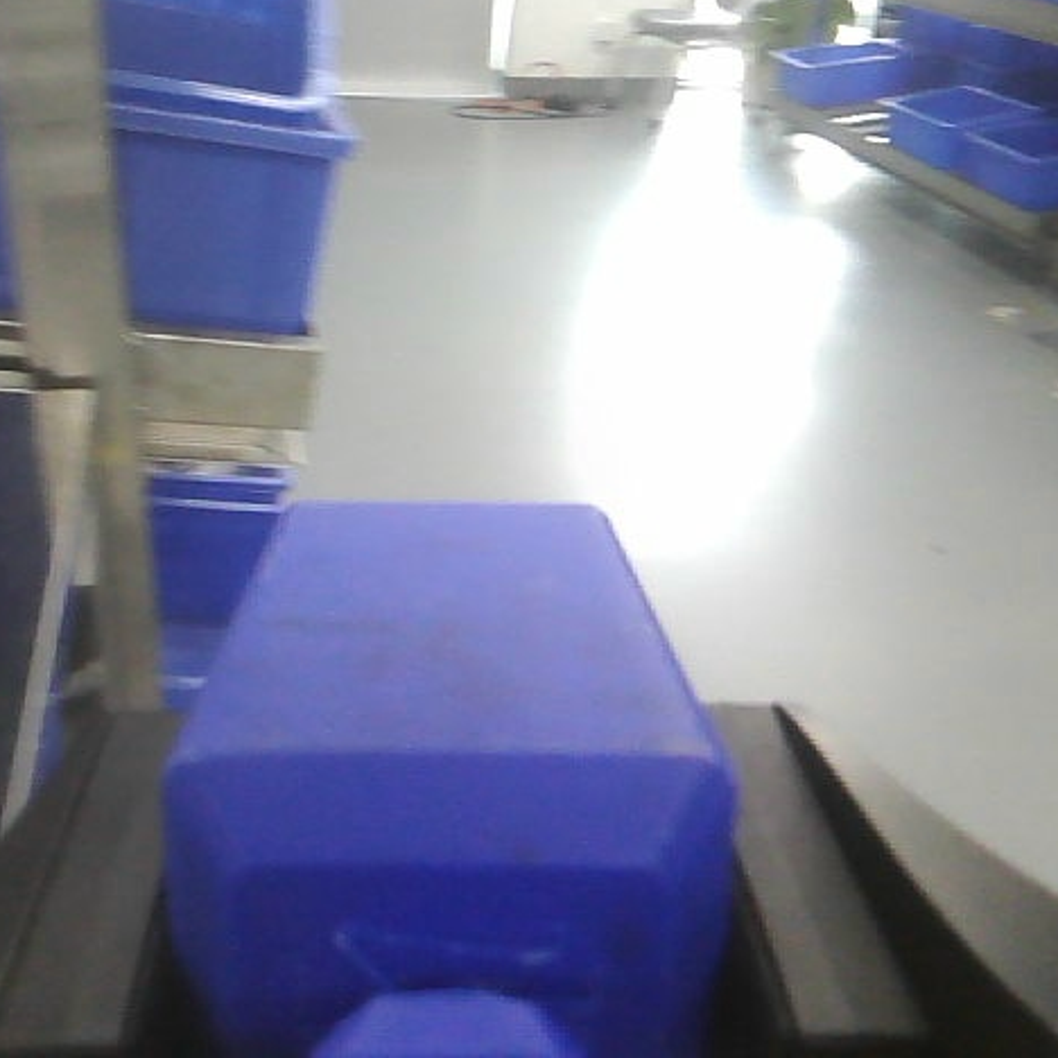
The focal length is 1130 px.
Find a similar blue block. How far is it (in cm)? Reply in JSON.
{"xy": [444, 677], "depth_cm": 9.2}
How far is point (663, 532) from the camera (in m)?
1.90
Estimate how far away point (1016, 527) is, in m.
1.96
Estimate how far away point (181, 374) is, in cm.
76.0
